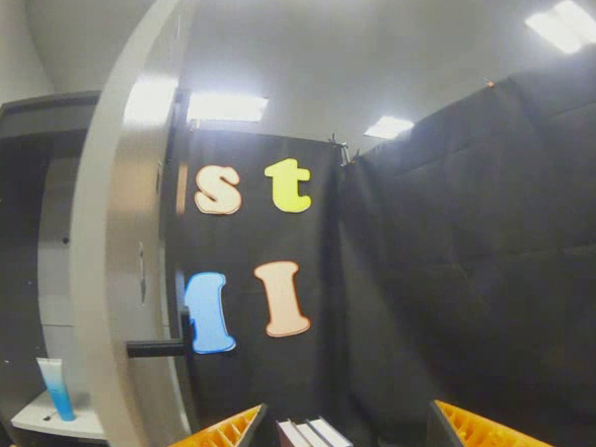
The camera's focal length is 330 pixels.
Point (320, 257) and point (485, 330): which of them is farther from the lens?
1) point (320, 257) 2) point (485, 330)
-> 1) point (320, 257)
Depth to point (275, 331), please.
1) 119.3 cm 2) 1254.6 cm 3) 572.7 cm 4) 261.4 cm
-> 1) 119.3 cm
Estimate how far from the lens point (208, 333) is.
1) 114.0 cm 2) 195.8 cm
-> 1) 114.0 cm
Would you say point (442, 150) or point (466, 330) is farther from the camera?
1) point (466, 330) 2) point (442, 150)
-> 2) point (442, 150)
